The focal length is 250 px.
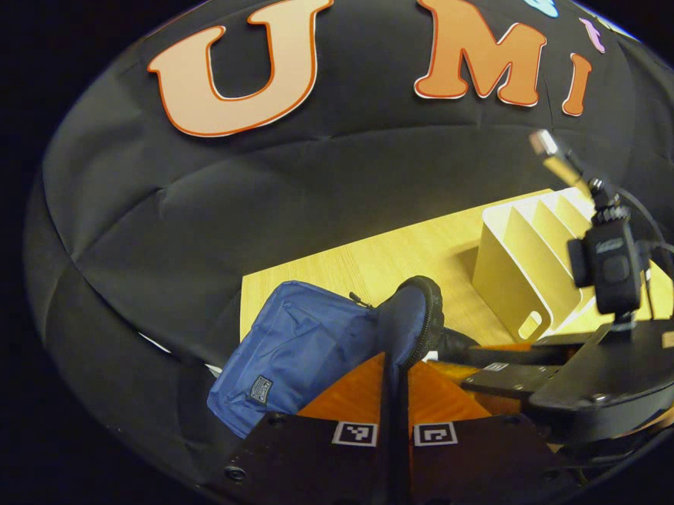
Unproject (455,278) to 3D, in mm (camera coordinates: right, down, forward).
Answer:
(261, 66, 497)

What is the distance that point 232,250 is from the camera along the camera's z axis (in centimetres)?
57.4

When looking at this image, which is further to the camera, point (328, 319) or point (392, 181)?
point (392, 181)

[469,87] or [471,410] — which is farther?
[469,87]

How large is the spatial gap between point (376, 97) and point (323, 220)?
33.1 centimetres

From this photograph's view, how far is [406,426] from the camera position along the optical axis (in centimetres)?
6.5

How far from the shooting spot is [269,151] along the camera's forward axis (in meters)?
0.422

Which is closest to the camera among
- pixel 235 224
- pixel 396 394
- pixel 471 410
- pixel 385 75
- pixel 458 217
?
pixel 471 410

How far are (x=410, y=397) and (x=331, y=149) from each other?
46.5cm

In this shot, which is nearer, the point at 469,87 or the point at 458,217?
the point at 469,87

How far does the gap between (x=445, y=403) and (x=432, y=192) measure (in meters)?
0.587

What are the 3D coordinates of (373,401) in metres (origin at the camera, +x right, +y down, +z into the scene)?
(0.012, 0.071, 0.086)

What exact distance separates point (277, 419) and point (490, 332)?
450mm

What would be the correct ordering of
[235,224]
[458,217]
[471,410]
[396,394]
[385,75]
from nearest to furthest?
[471,410] → [396,394] → [385,75] → [235,224] → [458,217]

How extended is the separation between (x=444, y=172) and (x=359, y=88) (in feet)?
1.026

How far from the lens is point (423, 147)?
461 millimetres

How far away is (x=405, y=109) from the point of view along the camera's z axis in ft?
1.242

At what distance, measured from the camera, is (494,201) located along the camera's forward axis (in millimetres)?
641

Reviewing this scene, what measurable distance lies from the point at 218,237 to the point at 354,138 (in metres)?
0.386

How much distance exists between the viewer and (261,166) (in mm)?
444

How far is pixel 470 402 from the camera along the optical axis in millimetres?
72

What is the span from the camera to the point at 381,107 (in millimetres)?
373

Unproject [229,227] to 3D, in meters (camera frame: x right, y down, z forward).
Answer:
(-0.250, -0.064, 0.527)
